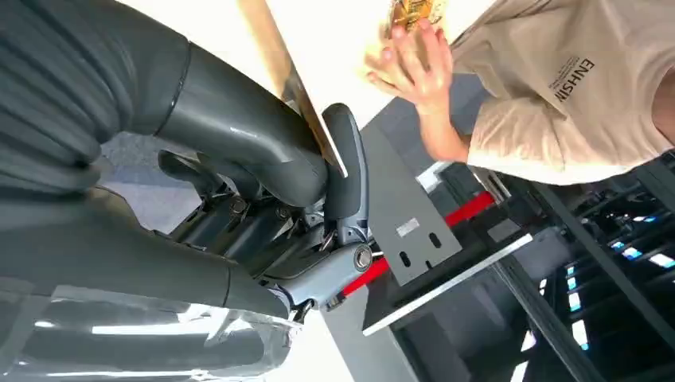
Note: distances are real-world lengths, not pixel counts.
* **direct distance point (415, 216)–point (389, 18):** 26.9 inches.
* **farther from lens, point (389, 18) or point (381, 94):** Point (381, 94).
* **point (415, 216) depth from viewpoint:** 40.4 inches.
